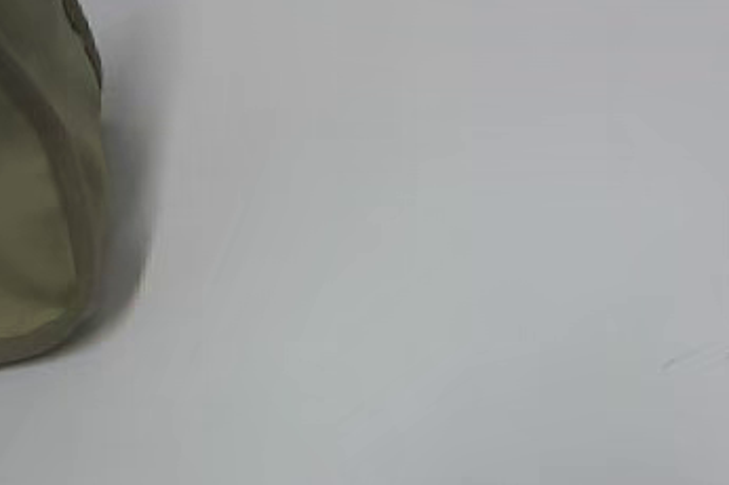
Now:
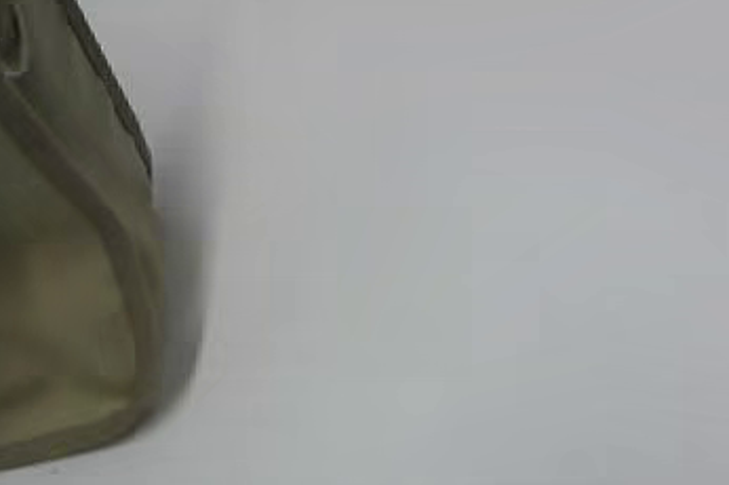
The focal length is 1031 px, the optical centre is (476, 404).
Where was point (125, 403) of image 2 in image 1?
[61, 314]
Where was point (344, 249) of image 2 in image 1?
[302, 169]
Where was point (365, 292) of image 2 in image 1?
[322, 214]
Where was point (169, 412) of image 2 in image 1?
[108, 329]
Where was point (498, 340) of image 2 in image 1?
[459, 270]
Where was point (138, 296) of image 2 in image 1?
[76, 201]
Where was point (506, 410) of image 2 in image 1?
[465, 342]
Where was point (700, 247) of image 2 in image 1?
[674, 185]
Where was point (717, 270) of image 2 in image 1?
[690, 209]
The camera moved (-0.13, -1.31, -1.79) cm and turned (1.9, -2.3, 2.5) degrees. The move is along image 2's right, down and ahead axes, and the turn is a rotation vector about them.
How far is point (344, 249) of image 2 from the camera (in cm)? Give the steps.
In image 1: (302, 169)
Lens distortion: small
Without the rotation = (302, 169) rotated by (-1.9, 2.3, -2.5) degrees = (336, 213)
Disparity in y = 213 - 249 = -36 px
Pixels from centre = 213 - 404 = -191 px
Depth = (focal length * move down - pixels from centre * move ahead) / disparity = (1031 * (-1.31) - (-191) * (-1.79)) / (-36) = (-1350.61 - 341.89) / (-36) = -1692.5 / (-36) = 47.0 cm
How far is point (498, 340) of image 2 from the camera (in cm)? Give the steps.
In image 1: (459, 270)
Lens distortion: small
Without the rotation = (459, 270) rotated by (-1.9, 2.3, -2.5) degrees = (495, 305)
Disparity in y = 305 - 340 = -35 px
Pixels from centre = 305 - 404 = -99 px
Depth = (focal length * move down - pixels from centre * move ahead) / disparity = (1031 * (-1.31) - (-99) * (-1.79)) / (-35) = (-1350.61 - 177.21) / (-35) = -1527.82 / (-35) = 43.7 cm
